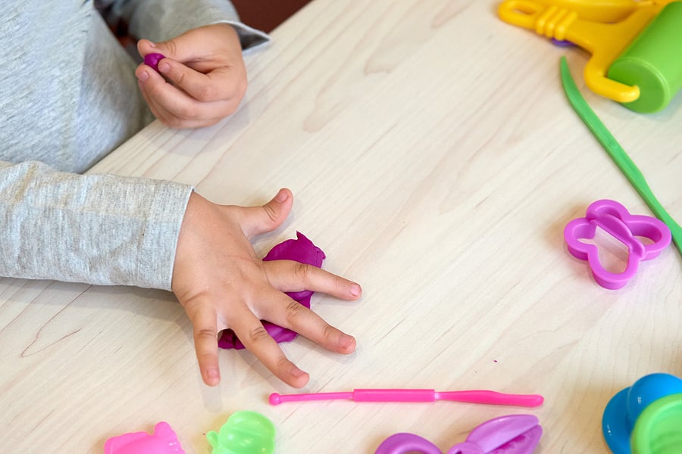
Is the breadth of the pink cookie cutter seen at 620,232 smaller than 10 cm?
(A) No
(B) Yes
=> B
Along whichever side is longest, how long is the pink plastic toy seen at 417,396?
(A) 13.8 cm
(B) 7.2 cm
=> A
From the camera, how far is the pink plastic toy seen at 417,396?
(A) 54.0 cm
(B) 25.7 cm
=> A
